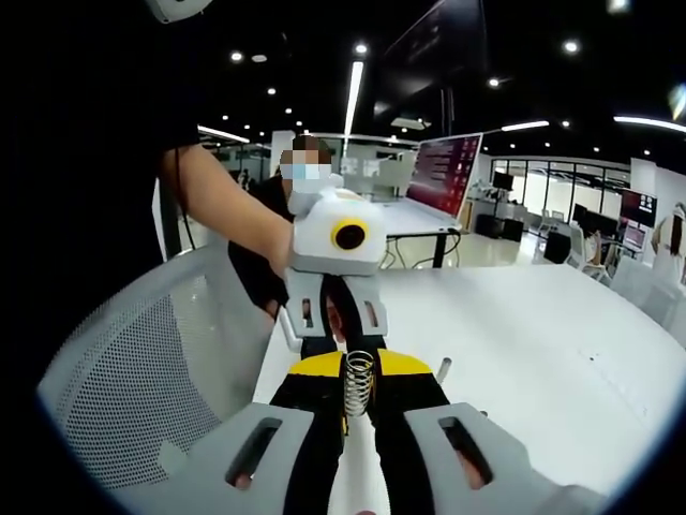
[request] Find the depth of the spot at pixel (324, 346). Use millimeters. No need to be exact.
[reply] 147 mm
[request] Which of these is closer to the viewer: the spot at pixel (516, 172) or the spot at pixel (262, 395)?
[reply] the spot at pixel (262, 395)
[request] Distance from camera: which is greater, the spot at pixel (265, 143) or the spot at pixel (351, 292)?
[reply] the spot at pixel (265, 143)
[request] Between the spot at pixel (307, 223) and the spot at pixel (400, 107), which is nearer the lens?
[reply] the spot at pixel (307, 223)
